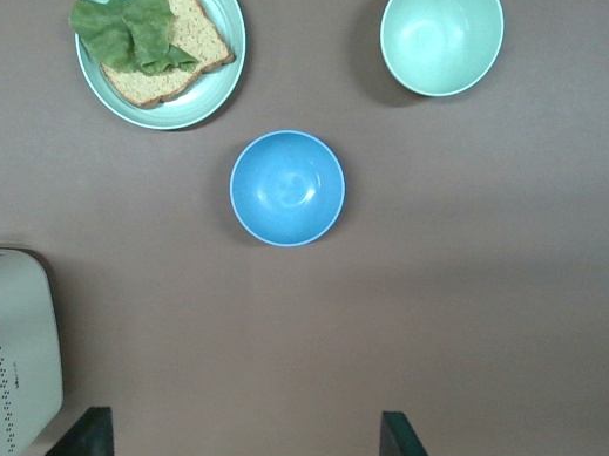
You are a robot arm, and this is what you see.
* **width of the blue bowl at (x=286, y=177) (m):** 0.135
